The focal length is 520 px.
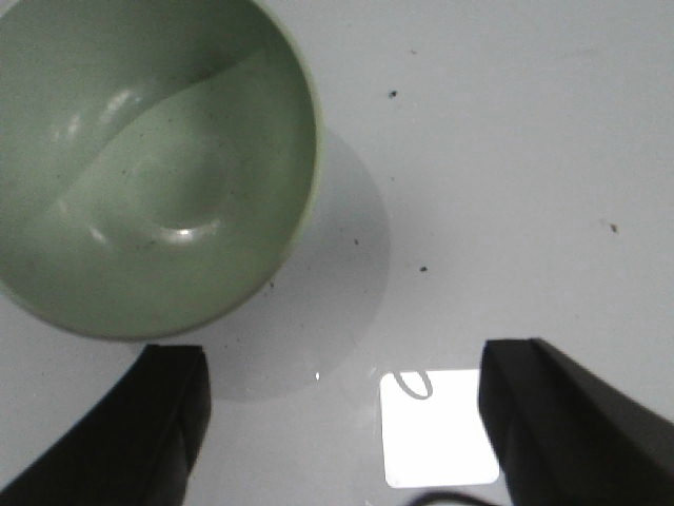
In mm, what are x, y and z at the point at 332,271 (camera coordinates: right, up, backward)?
(-1, -14, -241)

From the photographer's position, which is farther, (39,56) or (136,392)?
(39,56)

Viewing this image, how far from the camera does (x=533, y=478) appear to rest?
3.33 inches

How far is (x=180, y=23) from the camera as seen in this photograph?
0.21 metres

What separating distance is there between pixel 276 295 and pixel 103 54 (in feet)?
0.42

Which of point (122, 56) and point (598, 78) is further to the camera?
point (598, 78)

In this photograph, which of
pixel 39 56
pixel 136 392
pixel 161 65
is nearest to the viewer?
pixel 136 392

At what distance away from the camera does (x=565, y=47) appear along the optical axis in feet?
0.81

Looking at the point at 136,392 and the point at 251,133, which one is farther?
the point at 251,133

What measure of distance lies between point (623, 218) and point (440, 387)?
11.5 cm

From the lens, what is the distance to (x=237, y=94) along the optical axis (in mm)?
231

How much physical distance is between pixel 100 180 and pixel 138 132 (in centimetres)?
2.9

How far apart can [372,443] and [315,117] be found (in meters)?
0.15

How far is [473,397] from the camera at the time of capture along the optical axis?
23.7cm

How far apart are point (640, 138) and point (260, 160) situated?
0.18 metres

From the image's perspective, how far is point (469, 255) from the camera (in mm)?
241

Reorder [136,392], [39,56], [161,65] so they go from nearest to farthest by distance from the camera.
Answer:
[136,392], [39,56], [161,65]

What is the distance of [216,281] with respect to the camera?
219 millimetres

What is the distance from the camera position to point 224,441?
0.24 metres

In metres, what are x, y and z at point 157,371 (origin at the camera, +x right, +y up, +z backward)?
(-0.033, -0.025, -0.098)

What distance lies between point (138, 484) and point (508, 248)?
0.20 m

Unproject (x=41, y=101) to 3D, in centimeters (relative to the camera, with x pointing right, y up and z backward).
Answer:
(-12.2, 5.8, -21.8)

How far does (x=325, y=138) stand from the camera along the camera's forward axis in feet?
0.80
